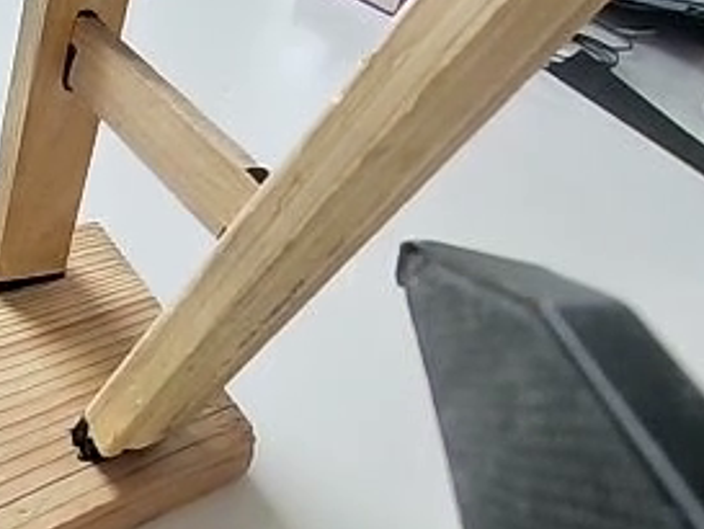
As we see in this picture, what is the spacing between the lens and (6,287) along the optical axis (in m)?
0.29

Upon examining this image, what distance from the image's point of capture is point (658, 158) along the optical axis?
2.149 feet

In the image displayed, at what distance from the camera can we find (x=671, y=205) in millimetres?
606

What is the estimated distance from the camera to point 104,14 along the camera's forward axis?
232 mm

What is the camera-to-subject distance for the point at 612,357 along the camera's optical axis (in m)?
0.07

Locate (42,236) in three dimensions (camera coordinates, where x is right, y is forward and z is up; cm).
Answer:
(-11.9, 28.8, 1.1)

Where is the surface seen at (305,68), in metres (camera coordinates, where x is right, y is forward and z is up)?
(-0.034, 0.587, 0.147)

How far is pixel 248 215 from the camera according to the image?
0.580 feet

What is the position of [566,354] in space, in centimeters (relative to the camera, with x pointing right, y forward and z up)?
(1.8, 7.3, -0.8)

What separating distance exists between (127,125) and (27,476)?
121 millimetres

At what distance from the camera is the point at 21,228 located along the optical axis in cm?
27.8

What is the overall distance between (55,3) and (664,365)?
20.5cm

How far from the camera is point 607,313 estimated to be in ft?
0.26

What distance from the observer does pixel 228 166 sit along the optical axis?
0.20 m
